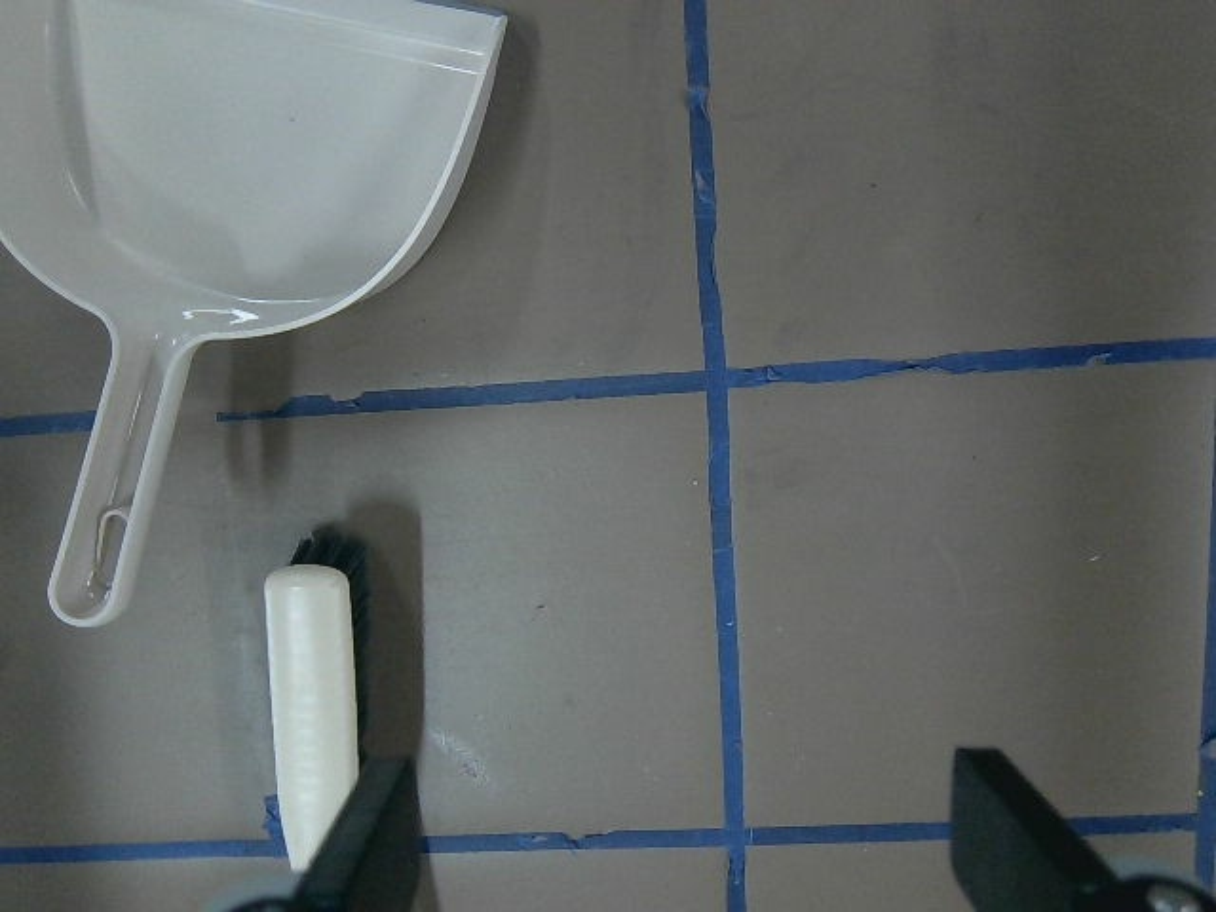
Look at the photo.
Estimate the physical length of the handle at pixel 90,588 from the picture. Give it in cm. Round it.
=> My estimate is 12 centimetres.
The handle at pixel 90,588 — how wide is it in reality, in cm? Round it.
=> Around 3 centimetres across.
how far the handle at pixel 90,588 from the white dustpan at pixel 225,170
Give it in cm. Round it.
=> Close to 20 centimetres.
